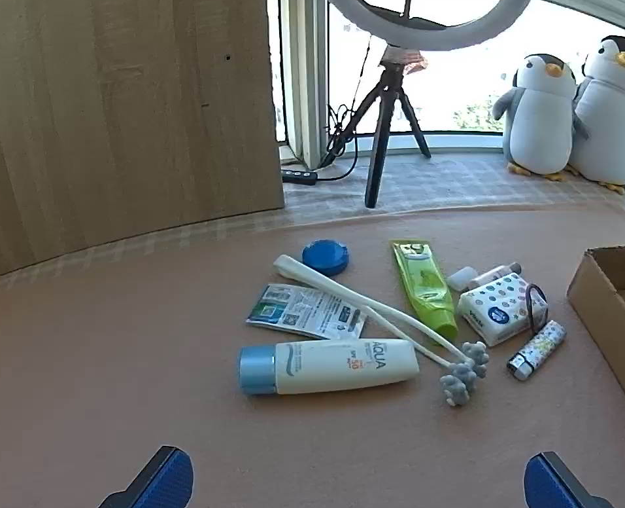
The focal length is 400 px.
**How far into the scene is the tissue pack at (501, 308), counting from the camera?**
Somewhere near 33.4cm.

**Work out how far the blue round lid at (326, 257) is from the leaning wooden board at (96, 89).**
Roughly 35.7cm.

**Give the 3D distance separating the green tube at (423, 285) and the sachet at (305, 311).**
Best guess: 11.8cm.

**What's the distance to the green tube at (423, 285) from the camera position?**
Estimated at 38.5cm.

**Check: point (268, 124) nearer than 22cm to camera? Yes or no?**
No

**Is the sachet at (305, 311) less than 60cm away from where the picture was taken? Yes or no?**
Yes

